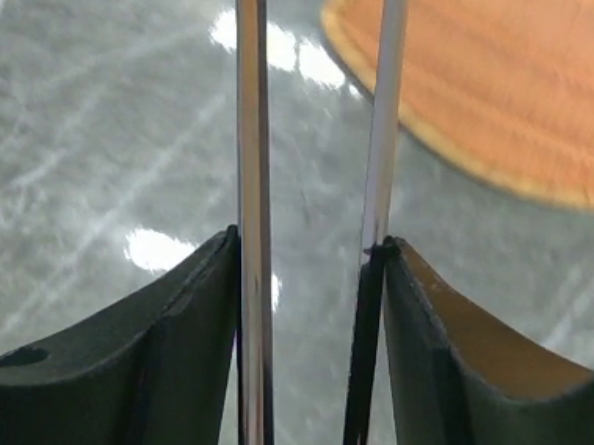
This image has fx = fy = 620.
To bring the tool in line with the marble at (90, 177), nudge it left.
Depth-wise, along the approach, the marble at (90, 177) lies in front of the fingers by 13.4 centimeters.
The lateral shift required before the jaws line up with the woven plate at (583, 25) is 13.7 centimeters to the right.
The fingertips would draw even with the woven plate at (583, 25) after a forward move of 19.2 centimeters.
